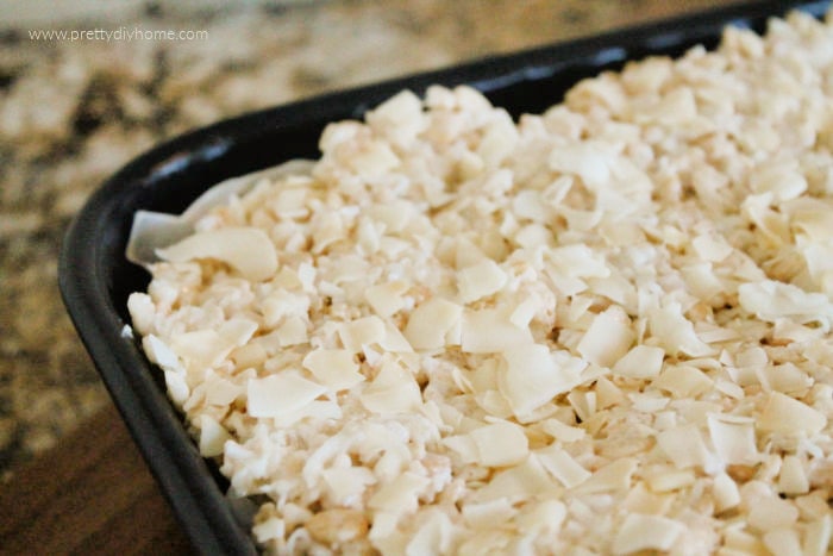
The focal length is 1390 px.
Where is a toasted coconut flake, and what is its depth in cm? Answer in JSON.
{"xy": [229, 250], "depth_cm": 24.6}
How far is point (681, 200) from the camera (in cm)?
25.7
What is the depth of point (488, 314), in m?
0.23
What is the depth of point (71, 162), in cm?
36.1
